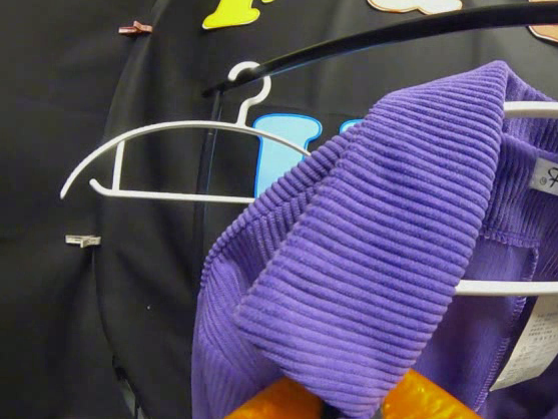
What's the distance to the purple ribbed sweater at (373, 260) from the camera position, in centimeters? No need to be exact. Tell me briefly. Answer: Measured from the camera, the purple ribbed sweater at (373, 260) is 7cm away.
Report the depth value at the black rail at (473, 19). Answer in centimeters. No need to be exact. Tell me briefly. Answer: The black rail at (473, 19) sits 13cm from the camera.
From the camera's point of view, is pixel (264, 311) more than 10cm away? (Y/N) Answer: N
